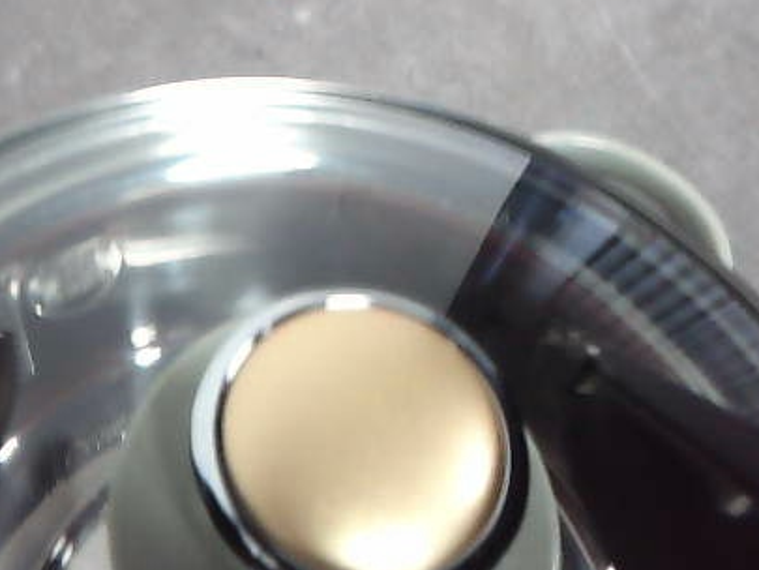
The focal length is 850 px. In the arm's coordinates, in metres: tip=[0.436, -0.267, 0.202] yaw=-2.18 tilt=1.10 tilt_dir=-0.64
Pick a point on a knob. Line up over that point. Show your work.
Knob: at (351, 450)
Spot straight below the gripper: (279, 353)
Gap right in the image ≈ 0.009 m
Gap up in the image ≈ -0.020 m
Image right, in the arm's axes = (cos(yaw), sin(yaw)) = (cos(-2.18), sin(-2.18)) = (-0.572, -0.820)
Image up, in the arm's axes = (-sin(yaw), cos(yaw)) = (0.820, -0.572)
Move = gap right × image right + gap up × image up = 0.009 × (-0.572, -0.820) + (-0.020) × (0.820, -0.572) = (-0.022, 0.004) m
Goal = tip + move = (0.436, -0.267) + (-0.022, 0.004) = (0.414, -0.263) m
Distance to move = √((-0.022)² + 0.004²) = 0.022 m
Lined up before the move (within 0.02 m)? 0.022 ≥ 0.02, so no
